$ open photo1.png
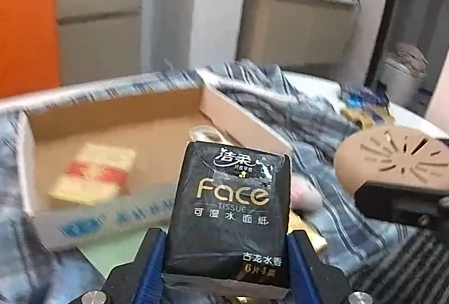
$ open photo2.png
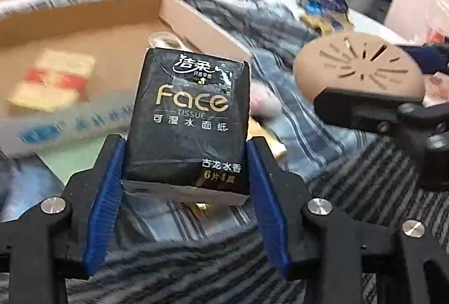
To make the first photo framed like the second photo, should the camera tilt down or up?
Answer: down
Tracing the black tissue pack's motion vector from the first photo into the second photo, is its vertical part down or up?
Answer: up
